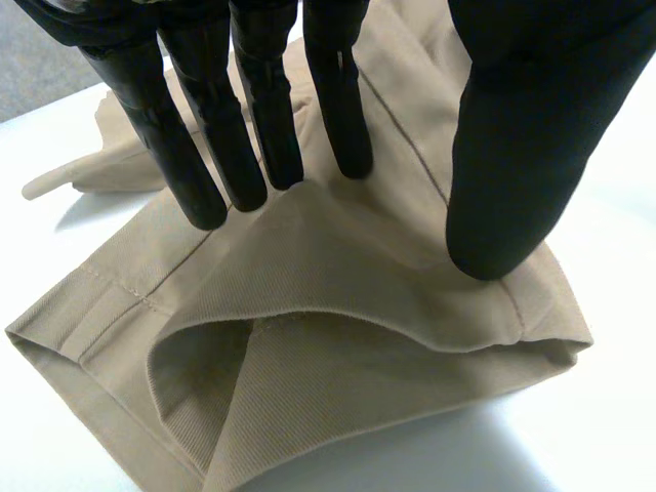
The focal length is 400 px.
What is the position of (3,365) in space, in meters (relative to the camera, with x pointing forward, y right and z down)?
(0.171, -0.140, 0.050)

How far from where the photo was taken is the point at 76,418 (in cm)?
14.3

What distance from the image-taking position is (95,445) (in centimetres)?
13.4

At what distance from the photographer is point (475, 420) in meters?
0.114

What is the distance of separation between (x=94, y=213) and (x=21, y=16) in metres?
0.547

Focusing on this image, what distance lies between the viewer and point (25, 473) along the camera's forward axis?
132 millimetres

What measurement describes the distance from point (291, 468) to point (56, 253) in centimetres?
20.4

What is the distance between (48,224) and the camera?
27.0 centimetres

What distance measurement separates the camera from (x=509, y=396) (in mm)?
115

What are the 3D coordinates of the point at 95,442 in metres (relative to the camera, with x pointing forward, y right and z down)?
(0.135, -0.079, 0.065)

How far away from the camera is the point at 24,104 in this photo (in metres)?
0.640

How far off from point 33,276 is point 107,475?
0.496 feet

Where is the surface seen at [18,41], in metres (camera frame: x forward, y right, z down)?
(0.602, -0.467, -0.313)

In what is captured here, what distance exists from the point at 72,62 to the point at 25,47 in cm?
6.0

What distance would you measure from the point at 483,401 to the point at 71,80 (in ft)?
2.558

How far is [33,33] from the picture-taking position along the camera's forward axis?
1.981ft

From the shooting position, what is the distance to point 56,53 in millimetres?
628
